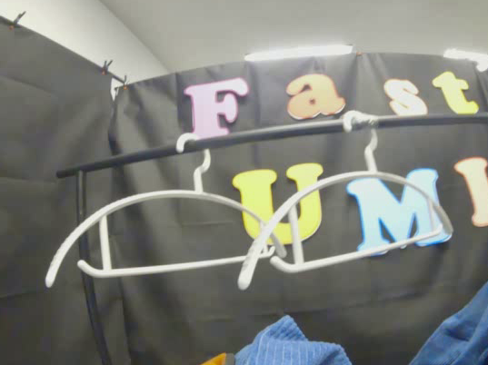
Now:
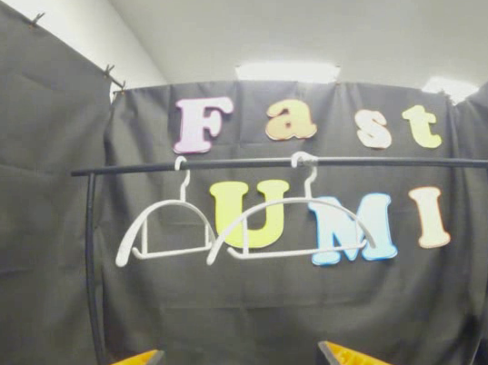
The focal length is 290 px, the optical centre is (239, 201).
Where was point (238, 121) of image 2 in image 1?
[256, 103]
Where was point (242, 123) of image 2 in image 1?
[260, 105]
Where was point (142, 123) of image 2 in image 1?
[149, 116]
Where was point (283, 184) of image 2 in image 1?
[316, 167]
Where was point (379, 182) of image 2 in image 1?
[422, 157]
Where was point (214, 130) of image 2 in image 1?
[230, 115]
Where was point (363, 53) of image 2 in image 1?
[372, 28]
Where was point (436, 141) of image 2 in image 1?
[473, 107]
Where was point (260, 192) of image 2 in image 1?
[290, 179]
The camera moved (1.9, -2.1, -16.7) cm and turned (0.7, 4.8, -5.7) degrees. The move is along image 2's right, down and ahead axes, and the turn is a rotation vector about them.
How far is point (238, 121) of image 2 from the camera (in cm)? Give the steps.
Match in image 1: (256, 103)
Lens distortion: too large to triangulate
Estimated depth ≈ 138.6 cm
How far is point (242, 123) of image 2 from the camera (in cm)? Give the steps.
Match in image 1: (260, 105)
Lens distortion: too large to triangulate
Estimated depth ≈ 137.9 cm
